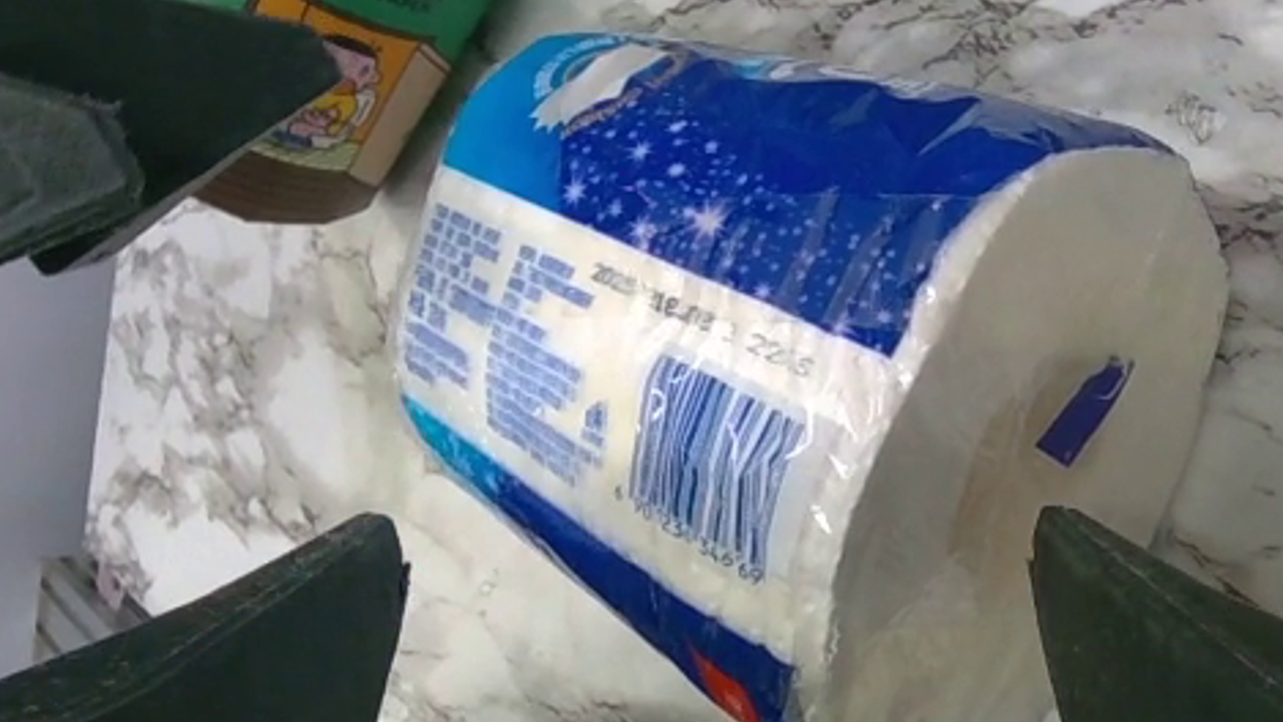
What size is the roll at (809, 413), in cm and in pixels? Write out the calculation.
Physical size ≈ 14.3 cm
Endpoints: (401, 312), (1168, 503)
Size in the image = √((1168 - 401)² + (503 - 312)²) = 790 px
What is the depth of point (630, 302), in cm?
15.1
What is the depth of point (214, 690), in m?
0.096
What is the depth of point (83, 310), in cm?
66.0
